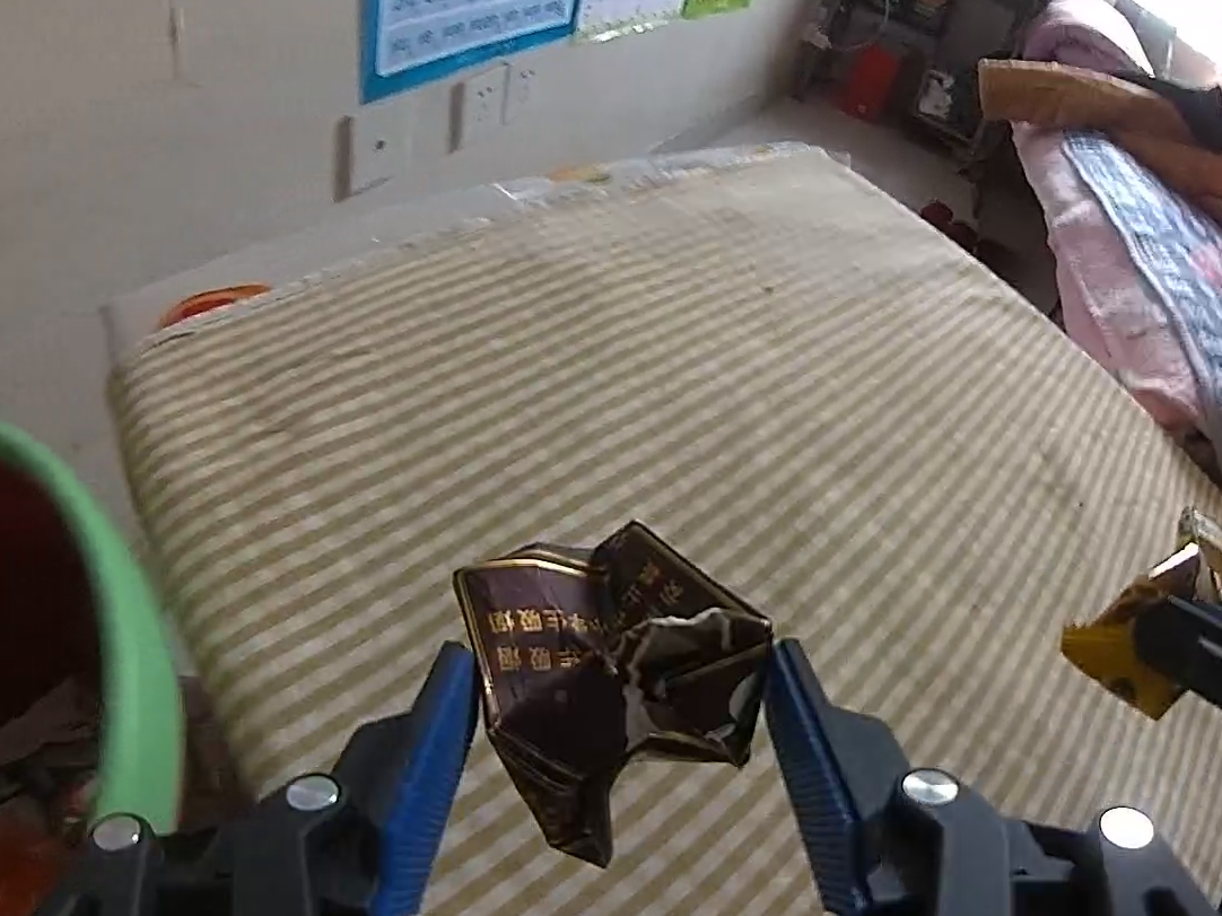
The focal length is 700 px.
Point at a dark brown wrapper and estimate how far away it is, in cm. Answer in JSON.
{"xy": [613, 652], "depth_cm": 11.6}
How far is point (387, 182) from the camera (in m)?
0.664
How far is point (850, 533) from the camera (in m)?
0.267
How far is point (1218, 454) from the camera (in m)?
0.371
